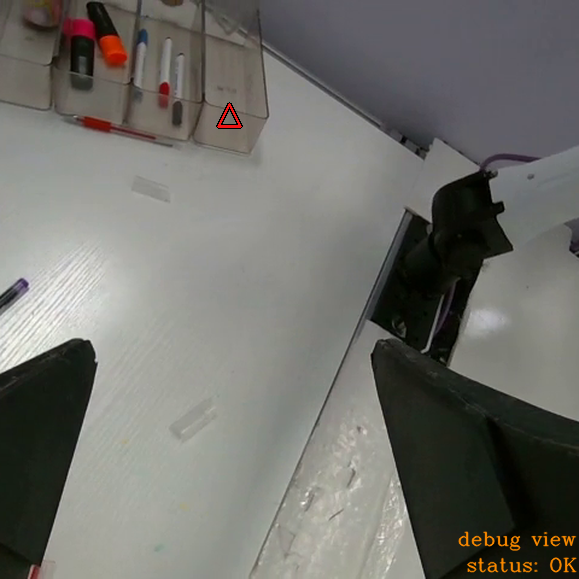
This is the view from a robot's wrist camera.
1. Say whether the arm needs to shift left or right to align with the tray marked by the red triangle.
left
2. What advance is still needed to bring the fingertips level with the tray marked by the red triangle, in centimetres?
41.6
